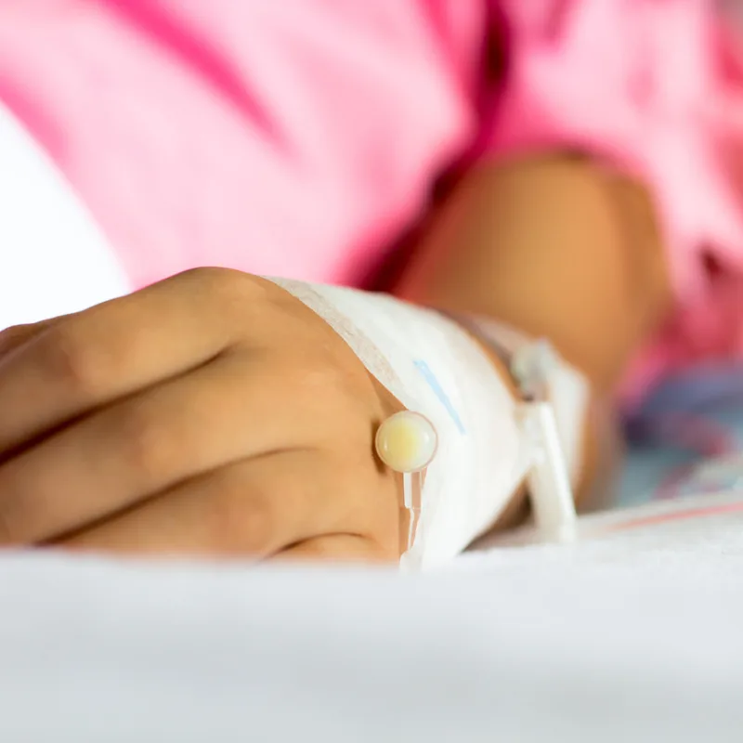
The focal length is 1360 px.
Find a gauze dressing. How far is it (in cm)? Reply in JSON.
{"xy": [447, 404], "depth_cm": 21.4}
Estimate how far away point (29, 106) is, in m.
0.28
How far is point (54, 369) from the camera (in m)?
0.17
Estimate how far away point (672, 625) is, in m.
0.14
